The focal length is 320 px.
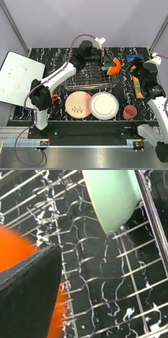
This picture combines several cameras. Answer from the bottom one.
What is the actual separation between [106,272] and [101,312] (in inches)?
2.34

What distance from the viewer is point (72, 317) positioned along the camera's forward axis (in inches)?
20.65

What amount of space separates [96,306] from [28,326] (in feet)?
1.26

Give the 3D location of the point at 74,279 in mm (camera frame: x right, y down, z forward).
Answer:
(-12, 41, 539)

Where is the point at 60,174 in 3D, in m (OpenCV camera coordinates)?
(-0.045, -0.154, 0.623)

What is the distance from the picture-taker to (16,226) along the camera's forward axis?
0.66m

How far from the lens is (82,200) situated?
1.874 ft

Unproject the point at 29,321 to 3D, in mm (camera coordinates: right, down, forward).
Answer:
(-18, 23, 123)

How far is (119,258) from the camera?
19.46 inches

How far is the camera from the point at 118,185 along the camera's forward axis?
39.4cm

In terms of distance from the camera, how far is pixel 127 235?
19.45 inches

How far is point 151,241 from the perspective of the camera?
46.4 centimetres

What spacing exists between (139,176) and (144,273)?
0.14 metres

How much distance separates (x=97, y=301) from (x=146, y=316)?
3.41 inches

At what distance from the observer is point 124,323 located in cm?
46.5

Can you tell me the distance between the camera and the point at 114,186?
0.39 metres

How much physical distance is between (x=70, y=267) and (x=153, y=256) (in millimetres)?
153
